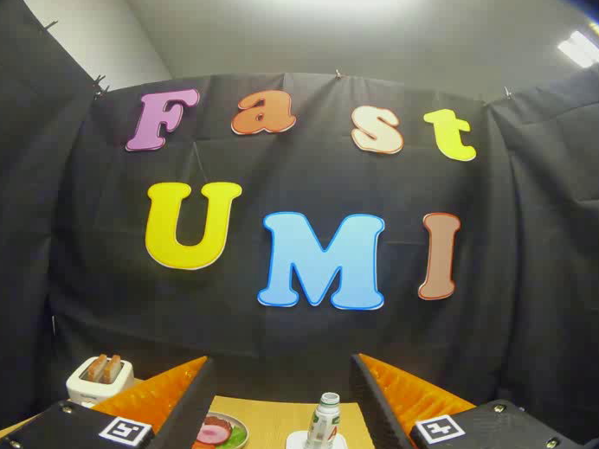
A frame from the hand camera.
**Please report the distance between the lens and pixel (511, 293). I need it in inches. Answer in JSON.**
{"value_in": 28.2}

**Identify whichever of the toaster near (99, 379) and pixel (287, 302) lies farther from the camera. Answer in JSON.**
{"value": "pixel (287, 302)"}

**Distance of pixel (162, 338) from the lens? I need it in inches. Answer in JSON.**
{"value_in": 27.7}

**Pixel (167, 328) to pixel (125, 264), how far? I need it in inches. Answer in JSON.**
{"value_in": 10.4}

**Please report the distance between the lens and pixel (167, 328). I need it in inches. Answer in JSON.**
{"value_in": 28.0}

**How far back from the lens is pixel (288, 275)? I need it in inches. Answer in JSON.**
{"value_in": 28.9}

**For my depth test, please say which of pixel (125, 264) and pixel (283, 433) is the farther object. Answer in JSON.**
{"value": "pixel (125, 264)"}

